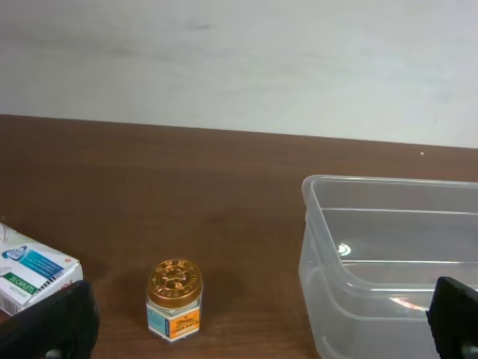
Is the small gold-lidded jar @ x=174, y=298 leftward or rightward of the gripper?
Left

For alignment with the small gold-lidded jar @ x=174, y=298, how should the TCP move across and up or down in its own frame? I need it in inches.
2.5 inches left; 4.3 inches down

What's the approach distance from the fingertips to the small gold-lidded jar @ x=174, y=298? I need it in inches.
4.1 inches

